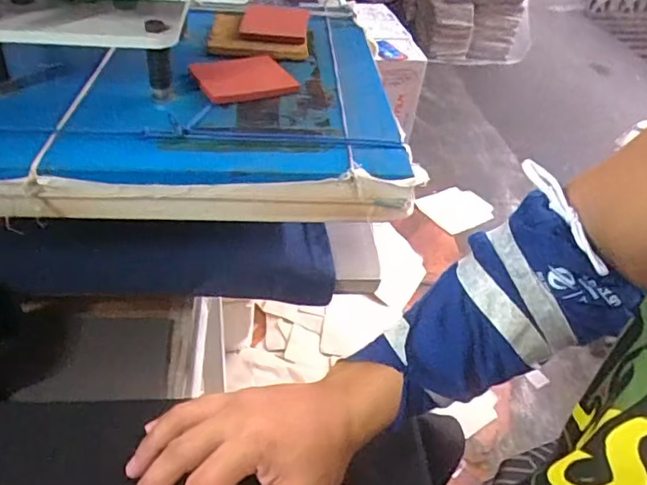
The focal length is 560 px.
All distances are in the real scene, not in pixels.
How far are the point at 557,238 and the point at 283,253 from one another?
28.3 centimetres

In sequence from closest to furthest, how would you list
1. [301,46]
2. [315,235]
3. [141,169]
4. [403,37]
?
1. [141,169]
2. [315,235]
3. [301,46]
4. [403,37]

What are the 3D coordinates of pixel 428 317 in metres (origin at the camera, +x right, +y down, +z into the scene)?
(0.070, 0.050, 0.371)

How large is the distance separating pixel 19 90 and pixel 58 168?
131 millimetres

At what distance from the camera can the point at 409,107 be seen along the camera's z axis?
177.4 centimetres

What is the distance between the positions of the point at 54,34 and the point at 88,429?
32.8cm

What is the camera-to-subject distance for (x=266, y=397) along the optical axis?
37.3 cm

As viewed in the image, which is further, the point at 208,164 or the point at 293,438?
the point at 208,164

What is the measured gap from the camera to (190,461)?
352 mm

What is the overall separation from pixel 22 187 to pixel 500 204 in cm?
206.8

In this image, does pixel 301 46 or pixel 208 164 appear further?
pixel 301 46

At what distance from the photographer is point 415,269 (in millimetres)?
1966

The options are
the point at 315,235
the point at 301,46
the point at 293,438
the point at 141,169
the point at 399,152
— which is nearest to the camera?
the point at 293,438

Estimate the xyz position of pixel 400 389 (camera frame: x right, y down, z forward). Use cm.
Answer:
(5.1, 9.7, 36.7)

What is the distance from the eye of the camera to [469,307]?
365mm

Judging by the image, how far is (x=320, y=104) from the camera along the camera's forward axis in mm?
557

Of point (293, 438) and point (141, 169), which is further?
point (141, 169)

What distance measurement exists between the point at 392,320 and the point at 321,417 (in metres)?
1.460

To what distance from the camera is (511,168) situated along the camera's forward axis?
8.114 ft

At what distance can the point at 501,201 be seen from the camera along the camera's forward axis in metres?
2.271

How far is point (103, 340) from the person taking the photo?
1.880 feet

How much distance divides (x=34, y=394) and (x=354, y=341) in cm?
121.0

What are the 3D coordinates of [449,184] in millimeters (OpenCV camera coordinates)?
(562, -260, 2494)
